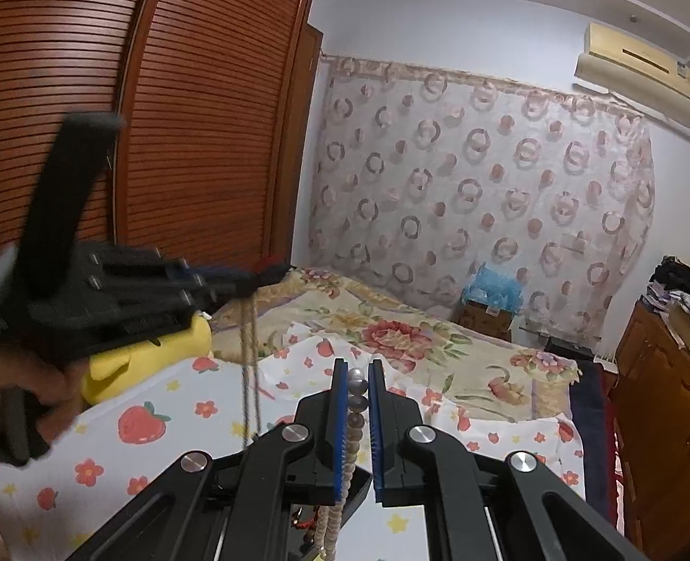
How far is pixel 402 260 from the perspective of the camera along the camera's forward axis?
7.170 feet

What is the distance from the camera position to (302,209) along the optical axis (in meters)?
2.444

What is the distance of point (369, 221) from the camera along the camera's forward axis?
2219 mm

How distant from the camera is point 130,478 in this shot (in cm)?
27.8

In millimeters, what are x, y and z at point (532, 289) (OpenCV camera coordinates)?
(1183, 51, 1809)

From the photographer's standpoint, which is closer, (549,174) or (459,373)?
(459,373)

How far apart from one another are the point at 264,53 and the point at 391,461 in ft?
4.451

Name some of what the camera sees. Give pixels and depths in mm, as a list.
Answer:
- wooden wardrobe (148, 145): 765 mm

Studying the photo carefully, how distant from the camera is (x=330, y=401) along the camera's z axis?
9.3 centimetres

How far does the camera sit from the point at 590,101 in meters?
1.313

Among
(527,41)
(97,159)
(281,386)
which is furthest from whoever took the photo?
(527,41)

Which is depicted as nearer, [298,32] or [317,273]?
[298,32]

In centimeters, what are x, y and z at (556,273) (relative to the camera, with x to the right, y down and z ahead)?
(130.5, -5.0, 170.6)

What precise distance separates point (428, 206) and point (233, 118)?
1.367m

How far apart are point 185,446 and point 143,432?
0.230 feet

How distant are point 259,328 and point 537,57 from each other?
2.175 meters

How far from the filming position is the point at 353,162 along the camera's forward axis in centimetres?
215.1

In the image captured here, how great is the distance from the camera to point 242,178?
1177mm
